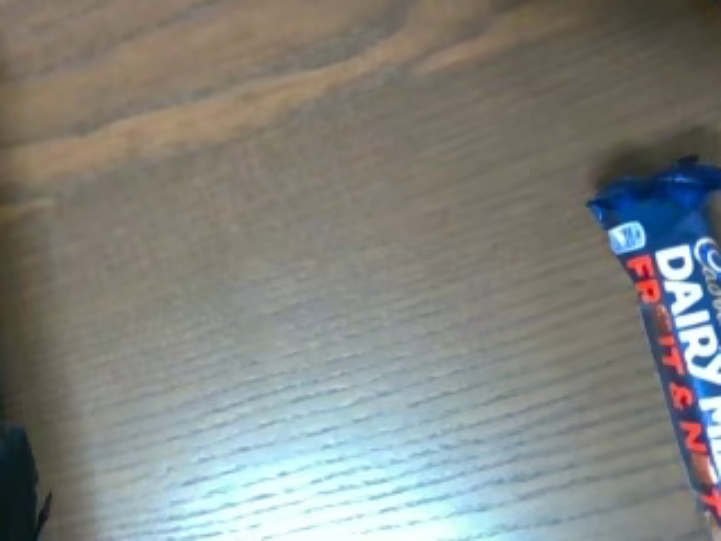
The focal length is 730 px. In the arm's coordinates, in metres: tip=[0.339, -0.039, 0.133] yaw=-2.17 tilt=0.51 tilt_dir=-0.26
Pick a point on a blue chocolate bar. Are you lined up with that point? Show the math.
Blue chocolate bar: pixel (650, 215)
Where the gripper would land: (460, 344)
Offset right in the picture ≈ 0.054 m
Offset up in the picture ≈ 0.041 m
Picture right, in the arm's axes = (cos(yaw), sin(yaw)) = (cos(-2.17), sin(-2.17)) = (-0.564, -0.826)
Picture up, in the arm's axes = (-sin(yaw), cos(yaw)) = (0.826, -0.564)
Move = offset right * picture right + offset up * picture up = 0.054 * (-0.564, -0.826) + 0.041 * (0.826, -0.564) = (0.003, -0.068) m
Target = tip + move = (0.339, -0.039) + (0.003, -0.068) = (0.342, -0.107) m
Distance to move = sqrt(0.003^2 + (-0.068)^2) = 0.068 m
Lined up (within 0.02 m)? 0.068 >= 0.02, so no
